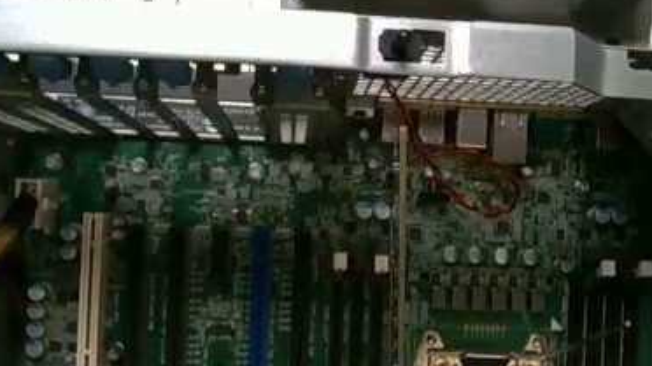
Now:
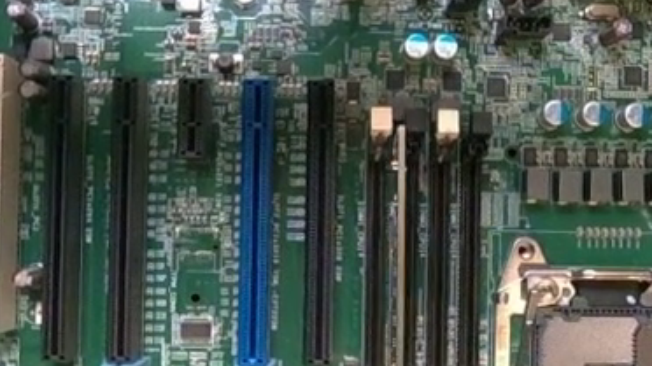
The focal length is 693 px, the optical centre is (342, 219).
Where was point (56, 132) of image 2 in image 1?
[132, 259]
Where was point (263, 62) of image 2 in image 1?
[266, 214]
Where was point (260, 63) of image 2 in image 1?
[263, 215]
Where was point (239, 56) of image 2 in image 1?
[250, 211]
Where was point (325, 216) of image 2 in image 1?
[303, 315]
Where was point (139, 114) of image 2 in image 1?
[186, 250]
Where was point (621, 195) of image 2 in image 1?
[491, 305]
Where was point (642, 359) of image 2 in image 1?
out of view
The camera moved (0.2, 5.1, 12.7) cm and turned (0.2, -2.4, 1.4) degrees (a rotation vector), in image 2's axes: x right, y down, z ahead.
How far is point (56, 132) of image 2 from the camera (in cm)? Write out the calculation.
In image 1: (132, 259)
Lens distortion: small
Without the rotation = (132, 259) rotated by (-0.2, 2.4, -1.4) degrees = (164, 266)
Disparity in y = 266 - 132 = 134 px
Pixels from centre = 266 - 219 = 47 px
Depth = (focal length · move down - pixels from centre · move ahead) / disparity = (693 · 5.1 - 47 · 12.7) / 134 = (3534.3 - 596.9) / 134 = 2937.4 / 134 = 21.9 cm
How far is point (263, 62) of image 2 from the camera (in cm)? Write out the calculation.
In image 1: (266, 214)
Lens distortion: small
Without the rotation = (266, 214) rotated by (-0.2, 2.4, -1.4) degrees = (295, 218)
Disparity in y = 218 - 62 = 156 px
Pixels from centre = 218 - 219 = -1 px
Depth = (focal length · move down - pixels from centre · move ahead) / disparity = (693 · 5.1 - (-1) · 12.7) / 156 = (3534.3 - (-12.7)) / 156 = 3547 / 156 = 22.7 cm
